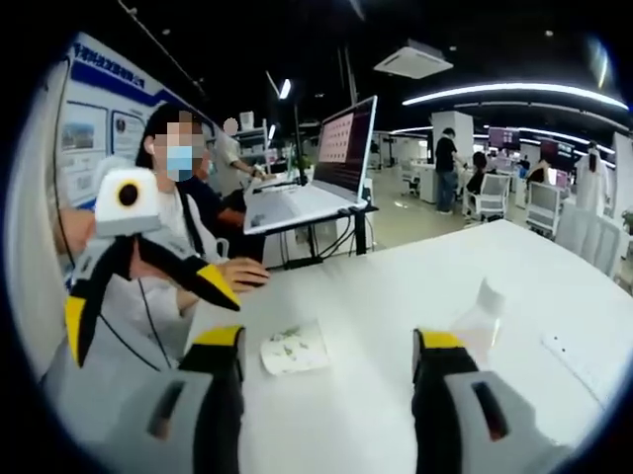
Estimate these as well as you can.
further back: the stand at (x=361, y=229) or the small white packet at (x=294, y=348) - The stand.
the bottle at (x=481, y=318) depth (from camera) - 10.7 inches.
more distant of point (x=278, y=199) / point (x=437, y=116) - Point (x=437, y=116).
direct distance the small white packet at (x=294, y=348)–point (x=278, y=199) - 17.3 inches.
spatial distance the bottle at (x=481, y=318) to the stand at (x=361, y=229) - 17.3 inches.
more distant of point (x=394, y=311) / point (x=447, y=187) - Point (x=447, y=187).
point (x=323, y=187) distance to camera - 24.4 inches.
